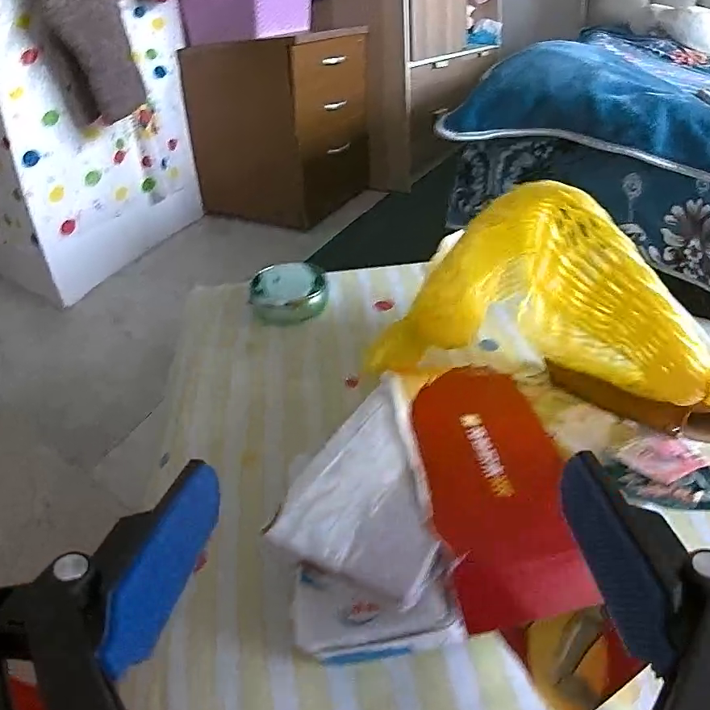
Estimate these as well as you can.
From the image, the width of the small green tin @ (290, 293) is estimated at 66 mm.
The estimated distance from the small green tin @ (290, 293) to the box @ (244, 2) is 1186 mm.
